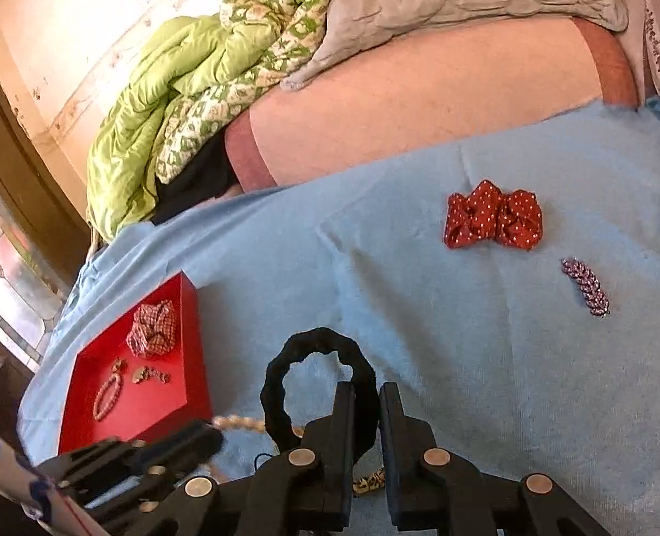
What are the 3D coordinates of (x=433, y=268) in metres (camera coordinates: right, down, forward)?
(0.089, 0.000, 0.281)

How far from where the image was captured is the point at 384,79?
490 mm

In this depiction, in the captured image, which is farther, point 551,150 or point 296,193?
point 296,193

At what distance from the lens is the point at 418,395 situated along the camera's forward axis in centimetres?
19.6

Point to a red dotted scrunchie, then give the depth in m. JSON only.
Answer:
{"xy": [493, 221], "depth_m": 0.252}

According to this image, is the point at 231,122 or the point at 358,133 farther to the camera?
the point at 231,122

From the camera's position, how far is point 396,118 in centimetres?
51.1

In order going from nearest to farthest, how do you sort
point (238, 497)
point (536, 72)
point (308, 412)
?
point (238, 497) < point (308, 412) < point (536, 72)

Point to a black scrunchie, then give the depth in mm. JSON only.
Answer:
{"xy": [304, 350], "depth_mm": 135}

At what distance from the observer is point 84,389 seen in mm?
376

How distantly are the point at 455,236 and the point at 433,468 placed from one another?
24.0cm

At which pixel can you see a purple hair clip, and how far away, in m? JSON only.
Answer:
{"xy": [585, 286], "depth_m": 0.190}

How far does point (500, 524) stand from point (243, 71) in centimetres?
69.4

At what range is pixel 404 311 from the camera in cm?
25.7

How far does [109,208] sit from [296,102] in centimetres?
51.9

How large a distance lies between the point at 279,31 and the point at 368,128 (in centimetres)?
24.8

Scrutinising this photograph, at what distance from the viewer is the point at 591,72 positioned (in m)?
0.363

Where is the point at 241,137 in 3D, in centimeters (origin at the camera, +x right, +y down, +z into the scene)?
(-17.9, -26.0, 61.1)

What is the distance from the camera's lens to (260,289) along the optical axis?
0.373m

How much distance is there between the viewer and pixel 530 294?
217 millimetres

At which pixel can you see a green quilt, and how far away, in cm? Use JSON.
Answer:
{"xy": [194, 94], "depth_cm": 64.4}
